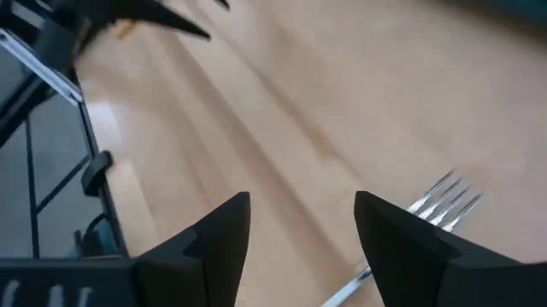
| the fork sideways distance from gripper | Right by 90 millimetres |
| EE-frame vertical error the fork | Down by 38 millimetres |
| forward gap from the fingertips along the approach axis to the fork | 61 millimetres |
